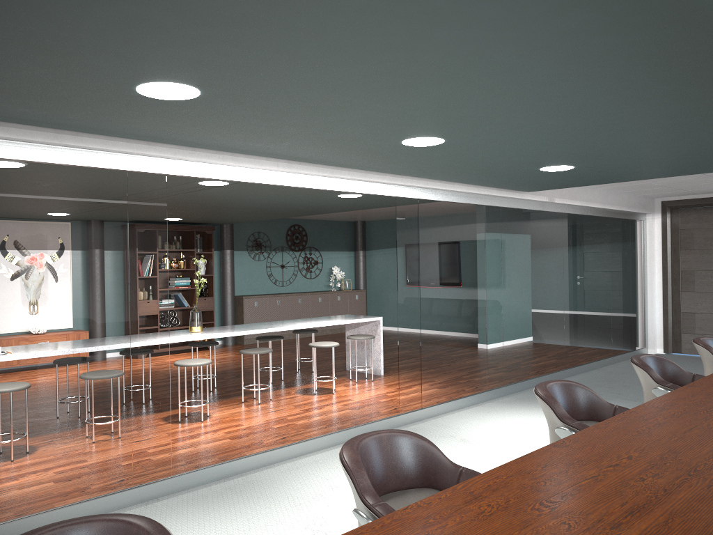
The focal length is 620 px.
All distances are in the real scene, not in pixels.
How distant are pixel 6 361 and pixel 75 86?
4.87 feet

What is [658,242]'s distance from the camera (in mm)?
8712

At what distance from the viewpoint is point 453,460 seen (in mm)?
4163

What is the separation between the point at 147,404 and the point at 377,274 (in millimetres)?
9260

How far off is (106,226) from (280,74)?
64.4 inches

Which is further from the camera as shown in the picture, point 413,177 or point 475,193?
point 475,193

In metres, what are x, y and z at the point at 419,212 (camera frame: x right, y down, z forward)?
(0.54, -0.47, 5.26)

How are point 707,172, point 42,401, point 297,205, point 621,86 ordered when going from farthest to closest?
point 297,205 > point 707,172 > point 42,401 > point 621,86

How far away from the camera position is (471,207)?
5.79m

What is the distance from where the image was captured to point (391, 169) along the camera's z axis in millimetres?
4611

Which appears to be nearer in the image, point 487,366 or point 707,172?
point 707,172

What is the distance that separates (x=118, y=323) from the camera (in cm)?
343

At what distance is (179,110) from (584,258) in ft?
19.2

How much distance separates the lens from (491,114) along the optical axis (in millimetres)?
2945

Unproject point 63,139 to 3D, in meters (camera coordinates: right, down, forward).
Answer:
(-1.49, -0.65, 3.15)

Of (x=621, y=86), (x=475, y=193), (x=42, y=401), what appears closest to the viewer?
(x=621, y=86)

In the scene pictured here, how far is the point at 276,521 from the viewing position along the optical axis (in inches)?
127

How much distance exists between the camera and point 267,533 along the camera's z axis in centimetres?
306

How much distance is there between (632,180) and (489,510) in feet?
15.2

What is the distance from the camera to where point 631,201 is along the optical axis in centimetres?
817

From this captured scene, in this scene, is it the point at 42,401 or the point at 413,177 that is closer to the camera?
the point at 42,401

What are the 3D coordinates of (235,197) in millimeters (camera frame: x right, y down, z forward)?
(-1231, -713, 6290)

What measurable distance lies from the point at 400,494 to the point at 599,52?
1642 mm
